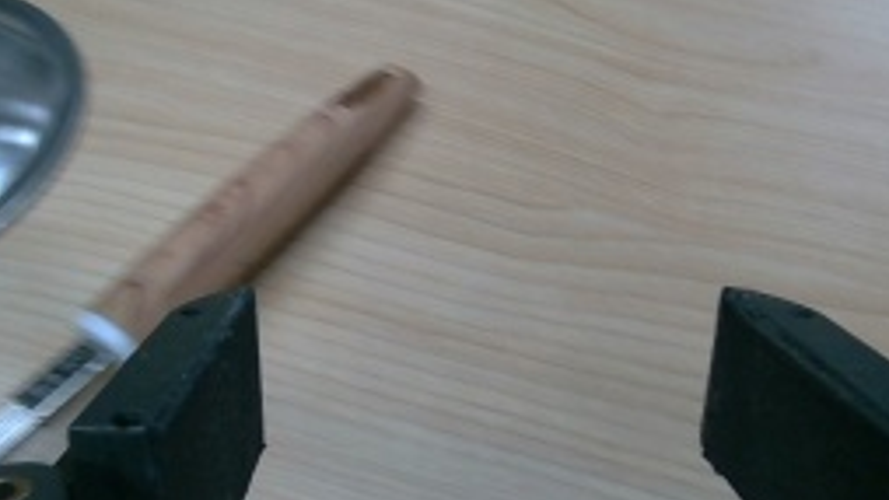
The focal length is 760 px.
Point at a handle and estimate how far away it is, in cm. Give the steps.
Position in the image: (253, 211)
Opposite edges: (231, 178), (284, 238)
Size in pixels = √((284 - 231)² + (238 - 178)²) = 80 px
Physical size ≈ 2.0 cm
Depth = focal length · physical size / size in pixels = 760 · 2.0 / 80 = 19.0 cm
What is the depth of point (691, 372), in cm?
18.2
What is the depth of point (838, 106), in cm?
23.6
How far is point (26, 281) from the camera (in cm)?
19.8
